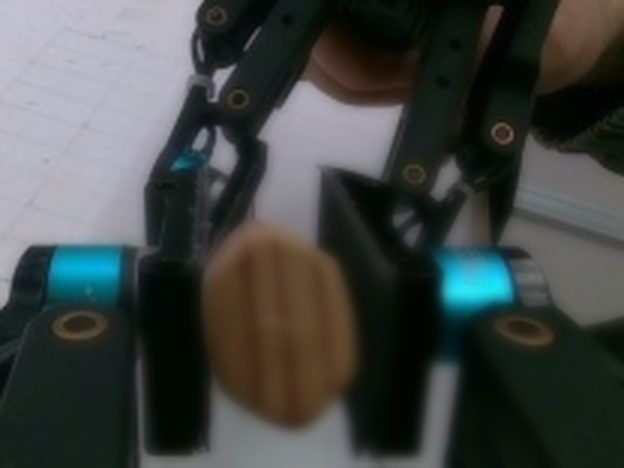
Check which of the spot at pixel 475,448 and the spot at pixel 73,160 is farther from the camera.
the spot at pixel 73,160
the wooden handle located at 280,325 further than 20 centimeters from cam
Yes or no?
no
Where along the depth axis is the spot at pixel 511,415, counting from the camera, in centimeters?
~6.6 centimeters
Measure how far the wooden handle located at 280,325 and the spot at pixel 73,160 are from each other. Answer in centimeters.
~24.2 centimeters
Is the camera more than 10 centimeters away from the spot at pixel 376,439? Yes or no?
no
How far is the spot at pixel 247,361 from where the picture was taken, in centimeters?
~7.6 centimeters
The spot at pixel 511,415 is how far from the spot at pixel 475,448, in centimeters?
~1.5 centimeters
